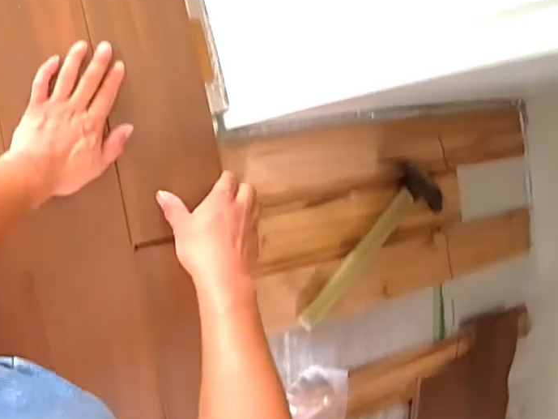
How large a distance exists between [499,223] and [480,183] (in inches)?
3.35

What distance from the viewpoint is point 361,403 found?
2.534ft

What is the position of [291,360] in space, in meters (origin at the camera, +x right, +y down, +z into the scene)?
(0.025, 0.215, 0.715)

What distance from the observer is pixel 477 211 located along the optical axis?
0.831 meters

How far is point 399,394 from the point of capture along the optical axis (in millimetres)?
805

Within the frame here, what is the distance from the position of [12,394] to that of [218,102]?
1.587ft

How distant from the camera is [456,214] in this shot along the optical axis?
0.810 meters

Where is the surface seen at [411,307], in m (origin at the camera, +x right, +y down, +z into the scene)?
(0.224, 0.149, 0.795)

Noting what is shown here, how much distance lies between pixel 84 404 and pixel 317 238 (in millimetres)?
490

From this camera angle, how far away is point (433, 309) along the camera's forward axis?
0.824 metres

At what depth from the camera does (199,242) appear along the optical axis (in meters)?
0.516

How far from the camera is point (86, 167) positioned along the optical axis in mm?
518

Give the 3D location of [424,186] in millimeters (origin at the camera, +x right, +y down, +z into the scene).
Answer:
(228, -38, 755)

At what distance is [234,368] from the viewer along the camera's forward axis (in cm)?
43.7

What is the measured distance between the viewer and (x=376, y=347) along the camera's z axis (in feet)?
2.545
